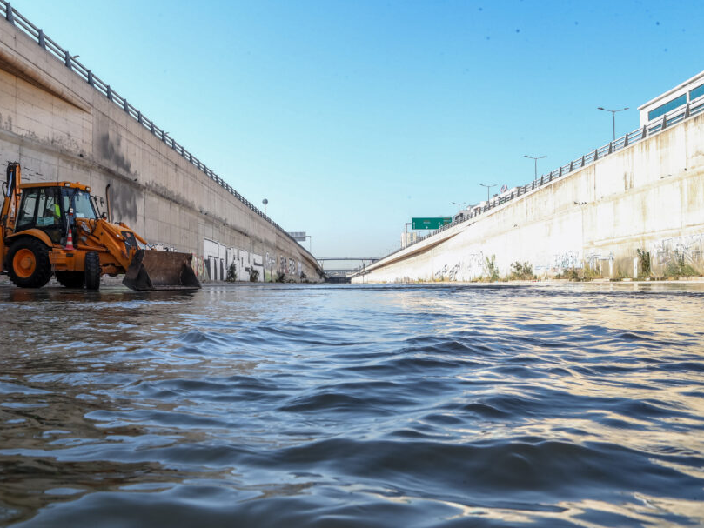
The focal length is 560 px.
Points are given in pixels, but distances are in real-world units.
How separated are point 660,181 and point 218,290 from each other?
66.5 ft

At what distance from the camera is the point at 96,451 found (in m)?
1.81

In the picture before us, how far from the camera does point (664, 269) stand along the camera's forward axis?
1001 inches

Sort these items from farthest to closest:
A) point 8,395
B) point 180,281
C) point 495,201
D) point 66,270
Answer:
point 495,201 > point 180,281 > point 66,270 > point 8,395

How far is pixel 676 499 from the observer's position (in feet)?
5.27

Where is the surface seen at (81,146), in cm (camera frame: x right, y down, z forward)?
(-1182, -513, 2390)

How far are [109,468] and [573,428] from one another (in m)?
1.78

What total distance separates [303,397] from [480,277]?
46265 millimetres

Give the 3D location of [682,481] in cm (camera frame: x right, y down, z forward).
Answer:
(99, 65, 175)

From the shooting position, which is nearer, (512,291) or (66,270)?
(66,270)

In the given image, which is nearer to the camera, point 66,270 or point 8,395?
point 8,395

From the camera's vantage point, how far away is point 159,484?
1544 millimetres

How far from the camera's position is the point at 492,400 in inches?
112

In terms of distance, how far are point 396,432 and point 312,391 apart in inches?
34.4

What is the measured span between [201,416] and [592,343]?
4.14m

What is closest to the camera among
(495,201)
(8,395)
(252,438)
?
(252,438)

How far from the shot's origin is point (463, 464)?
185cm

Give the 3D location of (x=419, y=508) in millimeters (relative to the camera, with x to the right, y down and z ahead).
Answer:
(175, 637, 1476)

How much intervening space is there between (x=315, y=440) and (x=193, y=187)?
38920mm

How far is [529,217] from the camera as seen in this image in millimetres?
40781

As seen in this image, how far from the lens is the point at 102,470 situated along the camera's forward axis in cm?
164

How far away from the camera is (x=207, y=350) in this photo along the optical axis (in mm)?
4415
